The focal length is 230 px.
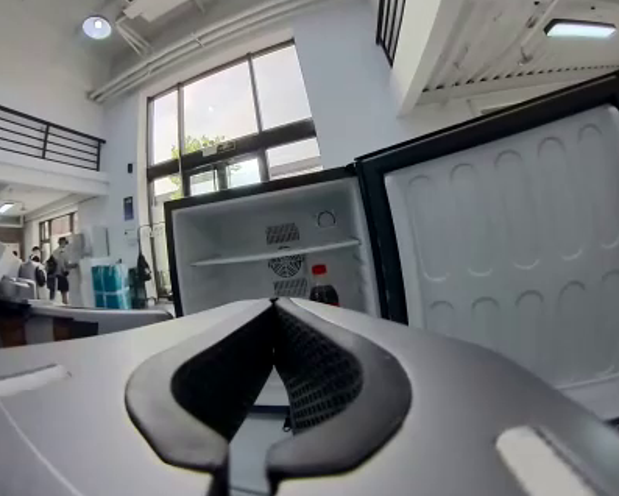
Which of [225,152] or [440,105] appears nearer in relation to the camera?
[440,105]

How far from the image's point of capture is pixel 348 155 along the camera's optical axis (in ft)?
10.448

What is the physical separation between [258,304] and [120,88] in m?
6.370

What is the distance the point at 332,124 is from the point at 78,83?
5.724m

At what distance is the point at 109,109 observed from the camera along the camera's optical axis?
3827 millimetres

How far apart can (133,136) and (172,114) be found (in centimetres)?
100.9

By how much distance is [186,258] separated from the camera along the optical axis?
1.513ft

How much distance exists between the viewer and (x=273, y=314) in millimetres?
110

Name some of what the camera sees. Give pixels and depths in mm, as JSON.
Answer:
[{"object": "fridge", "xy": [273, 245], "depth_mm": 633}, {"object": "bottle", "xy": [318, 295], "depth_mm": 505}]

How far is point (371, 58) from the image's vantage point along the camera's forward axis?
2.880 metres

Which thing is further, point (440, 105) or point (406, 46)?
point (440, 105)

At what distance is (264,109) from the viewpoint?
353.4cm

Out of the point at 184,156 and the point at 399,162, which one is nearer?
the point at 399,162

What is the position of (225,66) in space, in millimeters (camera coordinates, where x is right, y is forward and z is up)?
(-1636, 3576, 3589)

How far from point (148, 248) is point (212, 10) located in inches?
197.35

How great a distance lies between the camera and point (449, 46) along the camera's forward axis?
1745 millimetres

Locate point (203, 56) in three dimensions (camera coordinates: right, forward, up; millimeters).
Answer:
(-2046, 3320, 3700)

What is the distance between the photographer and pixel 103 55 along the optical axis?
2.966m
